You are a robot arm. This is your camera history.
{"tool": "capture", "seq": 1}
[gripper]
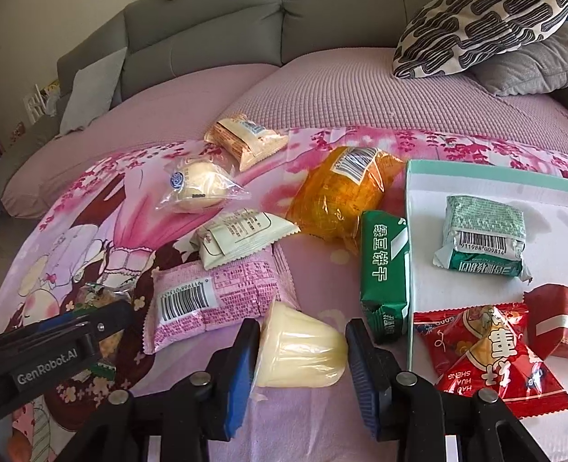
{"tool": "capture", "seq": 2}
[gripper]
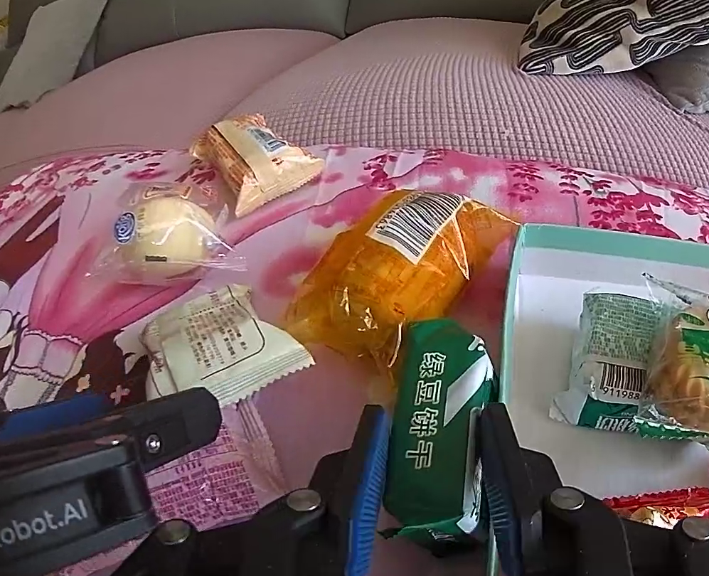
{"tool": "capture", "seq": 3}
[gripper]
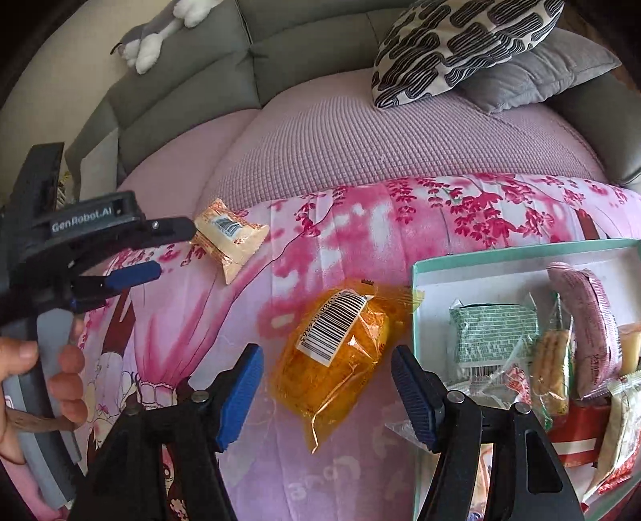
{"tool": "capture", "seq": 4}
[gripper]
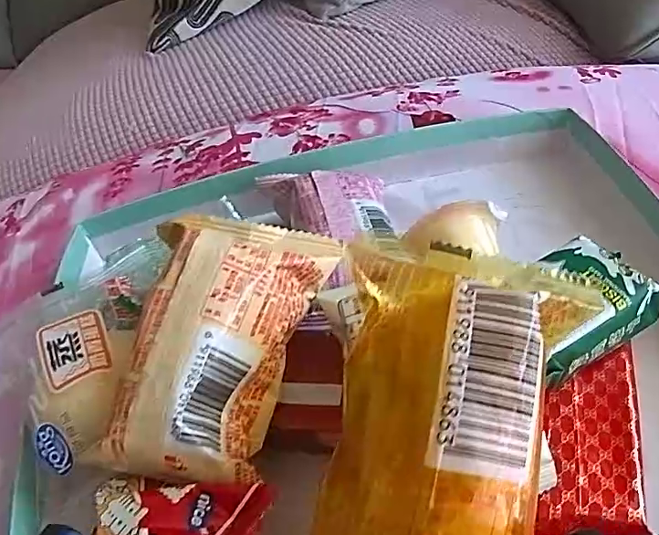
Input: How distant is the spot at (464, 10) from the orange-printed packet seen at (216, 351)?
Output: ~43.6 cm.
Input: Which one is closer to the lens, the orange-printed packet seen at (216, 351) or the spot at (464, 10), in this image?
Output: The orange-printed packet seen at (216, 351).
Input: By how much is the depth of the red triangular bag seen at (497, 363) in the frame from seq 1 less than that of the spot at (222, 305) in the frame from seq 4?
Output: 8.8 cm.
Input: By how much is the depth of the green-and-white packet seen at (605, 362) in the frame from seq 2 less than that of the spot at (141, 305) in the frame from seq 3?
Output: 11.8 cm.
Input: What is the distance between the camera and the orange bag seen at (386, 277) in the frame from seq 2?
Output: ~16.4 cm.
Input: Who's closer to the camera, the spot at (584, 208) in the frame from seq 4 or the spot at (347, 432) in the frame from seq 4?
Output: The spot at (347, 432) in the frame from seq 4.
